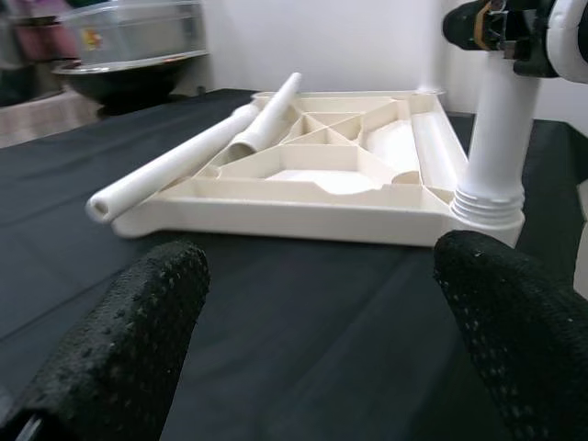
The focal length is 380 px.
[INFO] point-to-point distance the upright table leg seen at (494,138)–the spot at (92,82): 916 mm
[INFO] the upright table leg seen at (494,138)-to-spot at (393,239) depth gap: 57 mm
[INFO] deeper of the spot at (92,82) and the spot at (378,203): the spot at (92,82)
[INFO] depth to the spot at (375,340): 225 mm
